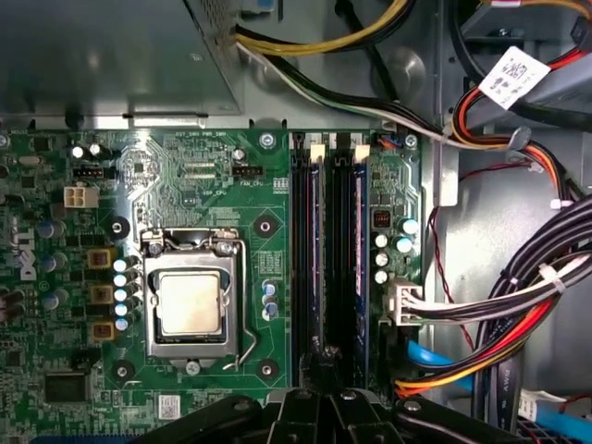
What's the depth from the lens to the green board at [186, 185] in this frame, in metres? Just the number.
0.186

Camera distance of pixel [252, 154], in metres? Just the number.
0.186

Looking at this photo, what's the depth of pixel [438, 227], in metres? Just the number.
0.201

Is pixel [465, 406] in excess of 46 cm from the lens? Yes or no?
No

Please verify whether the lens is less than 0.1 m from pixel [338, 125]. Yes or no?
No

